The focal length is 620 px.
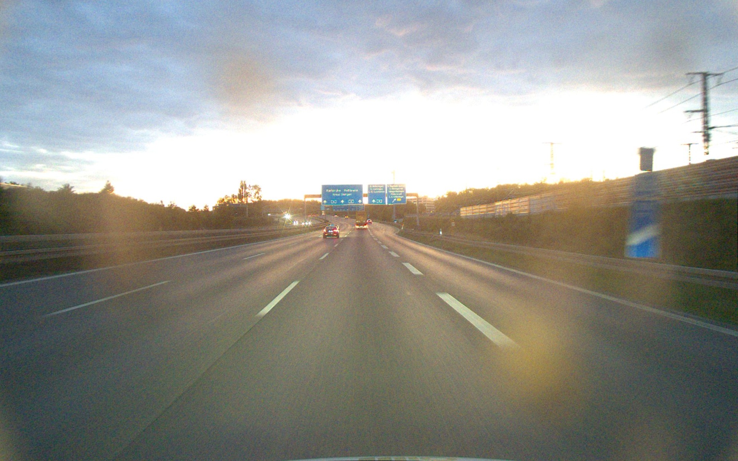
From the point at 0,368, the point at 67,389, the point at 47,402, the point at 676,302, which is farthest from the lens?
the point at 676,302

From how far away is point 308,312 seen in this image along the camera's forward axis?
11.0 meters

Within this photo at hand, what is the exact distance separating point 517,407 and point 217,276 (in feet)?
47.2

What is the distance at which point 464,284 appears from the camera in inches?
641

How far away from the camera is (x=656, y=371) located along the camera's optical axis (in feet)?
21.7

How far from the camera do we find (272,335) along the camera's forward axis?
341 inches

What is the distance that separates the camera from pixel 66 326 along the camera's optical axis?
367 inches

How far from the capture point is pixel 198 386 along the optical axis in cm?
585

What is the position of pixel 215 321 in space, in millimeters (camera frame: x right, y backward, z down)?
(-2540, -9841, 1429)

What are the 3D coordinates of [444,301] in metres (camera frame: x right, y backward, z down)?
(1.42, -12.64, 1.45)

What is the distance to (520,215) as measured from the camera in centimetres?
7489

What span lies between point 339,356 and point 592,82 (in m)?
12.1

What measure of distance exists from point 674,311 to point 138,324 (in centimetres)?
932

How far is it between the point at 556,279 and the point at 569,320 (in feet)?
26.6

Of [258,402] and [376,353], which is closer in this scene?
[258,402]

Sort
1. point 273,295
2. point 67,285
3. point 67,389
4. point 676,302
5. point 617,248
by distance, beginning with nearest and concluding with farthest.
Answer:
point 67,389, point 676,302, point 273,295, point 67,285, point 617,248

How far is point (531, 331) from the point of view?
9167mm

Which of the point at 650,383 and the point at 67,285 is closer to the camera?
the point at 650,383

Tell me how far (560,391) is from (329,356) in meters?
2.71

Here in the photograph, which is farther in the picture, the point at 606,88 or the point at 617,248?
the point at 617,248

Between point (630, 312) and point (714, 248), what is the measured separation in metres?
17.9

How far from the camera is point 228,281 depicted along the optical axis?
1699 centimetres

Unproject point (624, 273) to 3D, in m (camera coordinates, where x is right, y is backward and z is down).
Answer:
(6.75, -16.83, 1.21)
